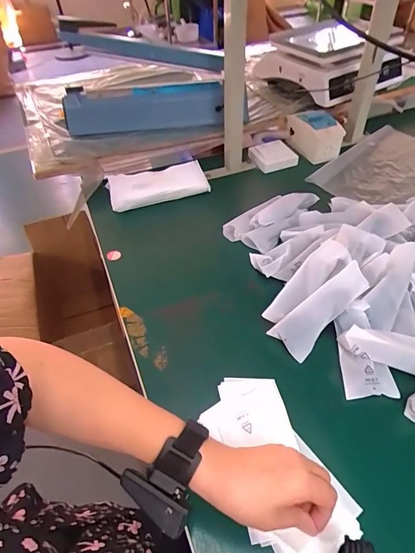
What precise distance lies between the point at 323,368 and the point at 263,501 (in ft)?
0.704

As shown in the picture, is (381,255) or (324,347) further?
(381,255)

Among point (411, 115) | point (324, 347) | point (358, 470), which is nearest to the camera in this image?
point (358, 470)

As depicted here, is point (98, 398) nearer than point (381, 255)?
Yes

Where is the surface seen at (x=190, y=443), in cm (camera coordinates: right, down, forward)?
(-1.5, 14.7, 32.7)

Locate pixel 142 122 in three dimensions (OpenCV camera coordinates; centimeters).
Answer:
(-15.0, -35.6, 85.4)

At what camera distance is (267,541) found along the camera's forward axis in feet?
1.168

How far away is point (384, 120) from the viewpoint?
99.2 centimetres

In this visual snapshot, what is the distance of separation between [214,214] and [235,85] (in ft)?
0.888

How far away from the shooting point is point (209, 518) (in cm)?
37.2

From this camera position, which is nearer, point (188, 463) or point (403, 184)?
point (188, 463)

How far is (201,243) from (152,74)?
0.579 meters

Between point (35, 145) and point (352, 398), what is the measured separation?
2.619 ft

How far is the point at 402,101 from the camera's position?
3.339 feet

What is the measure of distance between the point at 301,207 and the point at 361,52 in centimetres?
42.2

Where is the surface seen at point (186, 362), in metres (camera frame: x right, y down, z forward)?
(-0.032, 0.129, 0.555)

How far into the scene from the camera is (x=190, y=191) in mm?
764

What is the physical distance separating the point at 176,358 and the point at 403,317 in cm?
33.0

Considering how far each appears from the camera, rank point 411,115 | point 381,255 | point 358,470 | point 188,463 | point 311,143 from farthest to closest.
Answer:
point 411,115
point 311,143
point 381,255
point 358,470
point 188,463

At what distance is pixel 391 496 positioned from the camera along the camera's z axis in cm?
41.1

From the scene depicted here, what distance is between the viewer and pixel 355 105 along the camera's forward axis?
0.875 m

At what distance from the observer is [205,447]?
0.329 metres

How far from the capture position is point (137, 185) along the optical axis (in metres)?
0.743
